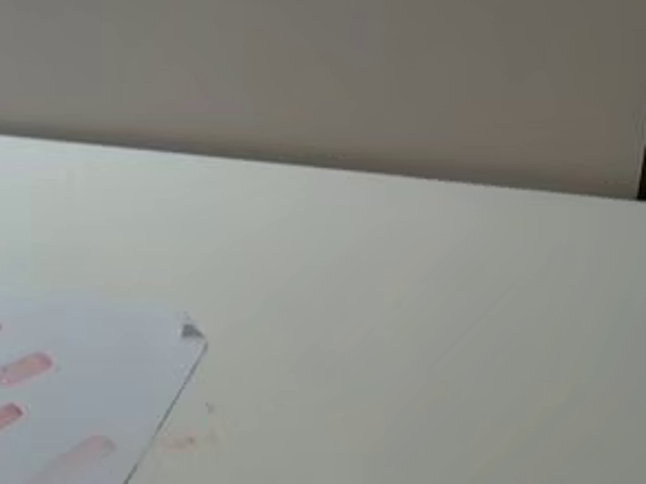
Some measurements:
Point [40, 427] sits 31.9 centimetres from the camera.
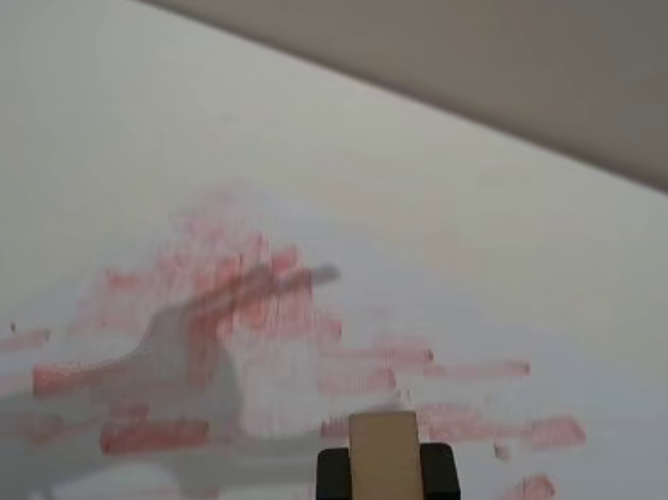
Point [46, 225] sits 34.9 centimetres from the camera.
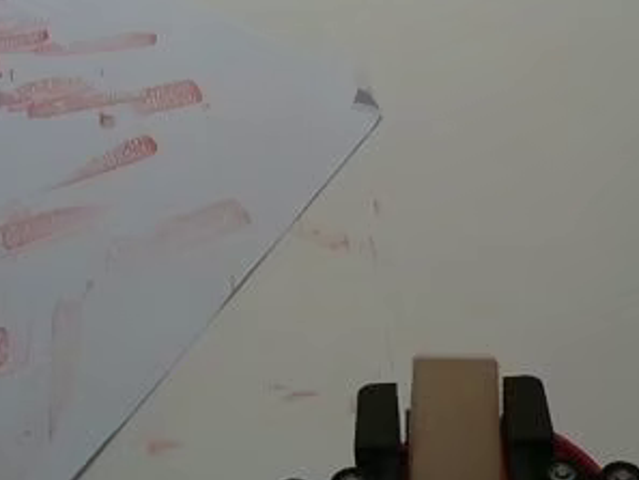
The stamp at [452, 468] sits 15.1 centimetres from the camera.
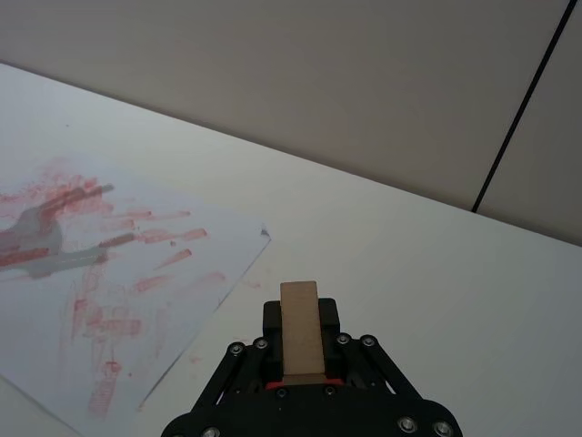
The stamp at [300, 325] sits 15.3 centimetres from the camera.
